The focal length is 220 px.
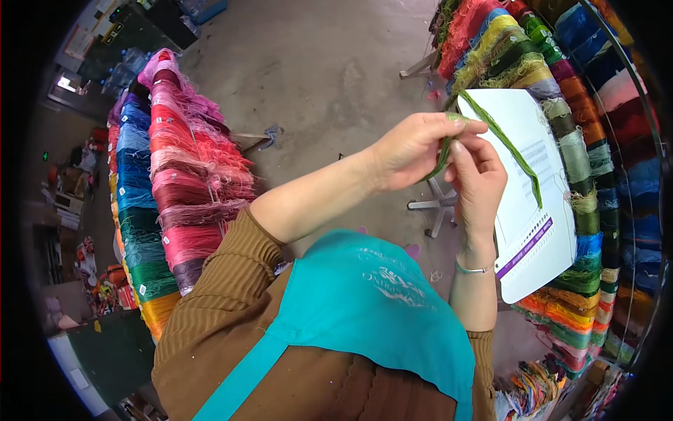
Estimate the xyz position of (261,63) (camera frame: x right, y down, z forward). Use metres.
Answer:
(-0.758, -1.240, 1.471)

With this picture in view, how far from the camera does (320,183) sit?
25.6 cm

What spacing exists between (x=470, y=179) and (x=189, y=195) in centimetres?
66.8

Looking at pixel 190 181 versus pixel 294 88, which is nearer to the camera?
pixel 190 181

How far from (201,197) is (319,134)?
3.334 feet

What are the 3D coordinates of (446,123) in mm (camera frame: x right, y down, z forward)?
(105, -88, 202)

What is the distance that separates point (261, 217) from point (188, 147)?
51.8cm

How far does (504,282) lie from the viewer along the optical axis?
1.368 ft

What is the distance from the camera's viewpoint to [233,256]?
0.241 metres

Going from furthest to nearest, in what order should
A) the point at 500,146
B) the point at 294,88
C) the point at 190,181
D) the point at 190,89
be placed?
the point at 294,88 > the point at 190,89 > the point at 190,181 > the point at 500,146

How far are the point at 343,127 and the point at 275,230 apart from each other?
49.46 inches

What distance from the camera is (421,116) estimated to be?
22.5 centimetres

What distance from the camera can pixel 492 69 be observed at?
20.87 inches

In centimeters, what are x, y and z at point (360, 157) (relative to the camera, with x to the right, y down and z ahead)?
(1.3, -5.4, 23.6)

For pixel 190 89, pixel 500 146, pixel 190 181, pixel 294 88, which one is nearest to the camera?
pixel 500 146

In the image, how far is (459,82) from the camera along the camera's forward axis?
77.7 centimetres

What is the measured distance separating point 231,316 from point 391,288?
18.1 cm

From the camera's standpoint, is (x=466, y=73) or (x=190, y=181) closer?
(x=190, y=181)

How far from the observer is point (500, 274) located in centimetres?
41.6

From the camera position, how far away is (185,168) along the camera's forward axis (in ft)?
1.631

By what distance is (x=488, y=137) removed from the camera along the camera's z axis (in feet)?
1.438

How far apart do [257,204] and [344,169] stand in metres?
0.143

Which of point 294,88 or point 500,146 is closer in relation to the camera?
point 500,146
